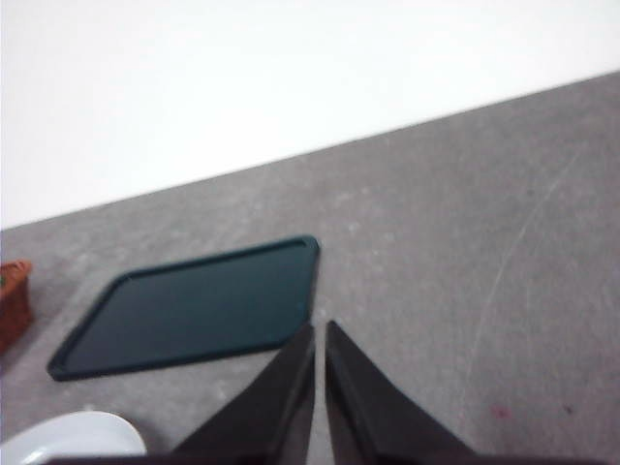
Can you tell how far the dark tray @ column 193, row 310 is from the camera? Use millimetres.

Somewhere near 444 millimetres.

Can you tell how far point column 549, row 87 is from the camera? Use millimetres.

Somewhere near 670 millimetres.

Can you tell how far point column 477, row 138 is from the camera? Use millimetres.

Somewhere near 599 millimetres.

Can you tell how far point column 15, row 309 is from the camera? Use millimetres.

Somewhere near 494 millimetres.

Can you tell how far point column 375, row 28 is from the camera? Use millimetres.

Somewhere near 644 millimetres.

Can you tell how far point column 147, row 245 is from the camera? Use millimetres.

Somewhere near 614 millimetres.

